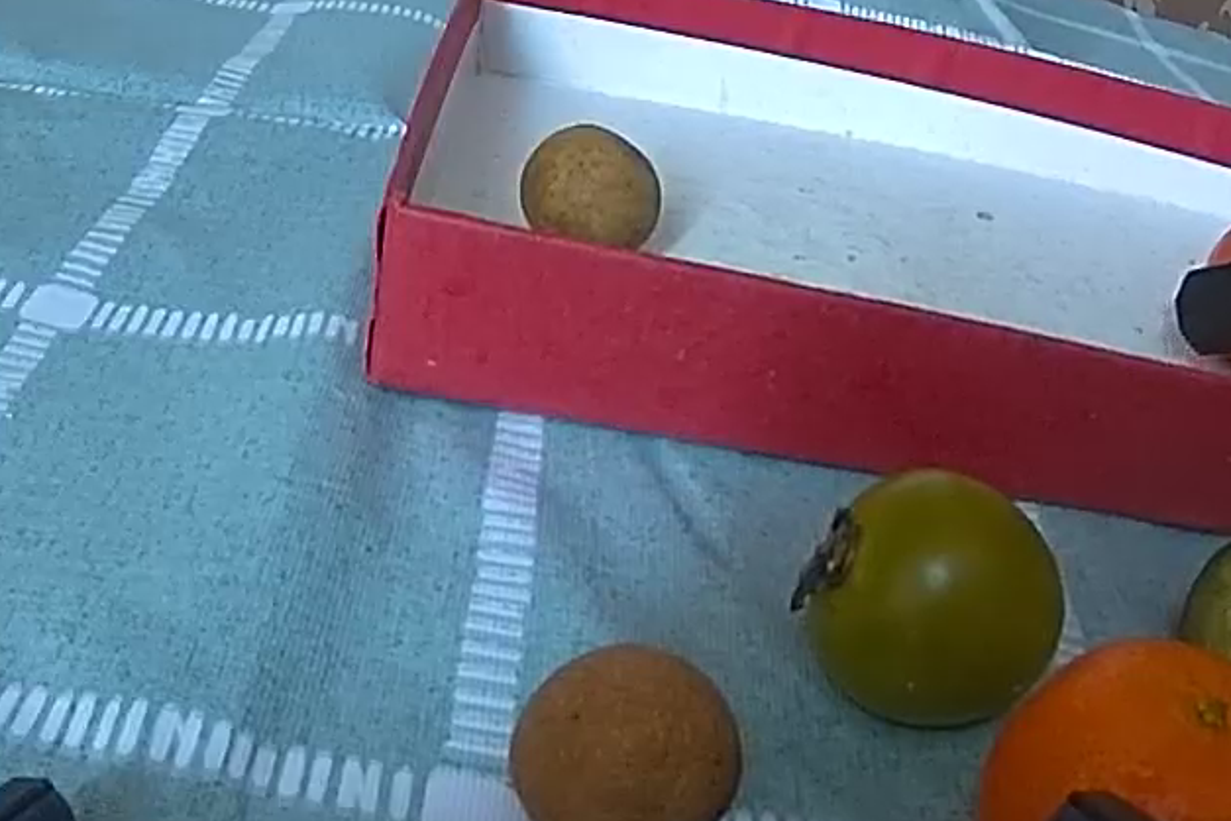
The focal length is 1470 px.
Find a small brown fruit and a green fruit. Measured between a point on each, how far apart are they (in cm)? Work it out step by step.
Small brown fruit: pixel (629, 751), depth: about 16.1 cm
Green fruit: pixel (923, 600), depth: about 18.7 cm
Gap in the image plane: about 4.2 cm
Depth gap = 18.7 - 16.1 = 2.6 cm
Distance = sqrt(gap in the image plane^2 + depth gap^2) = sqrt(4.2^2 + 2.6^2) = 4.9 cm
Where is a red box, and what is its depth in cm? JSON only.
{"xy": [913, 246], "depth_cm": 34.3}
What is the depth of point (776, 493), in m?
0.25
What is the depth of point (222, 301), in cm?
27.2
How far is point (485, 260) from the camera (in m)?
0.23
